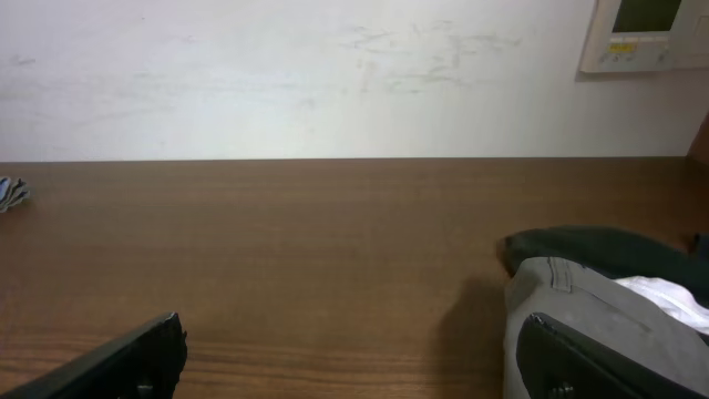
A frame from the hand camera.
Is the grey trousers located at 587,305 less than 30 cm from where the fingers end? Reply YES or NO. YES
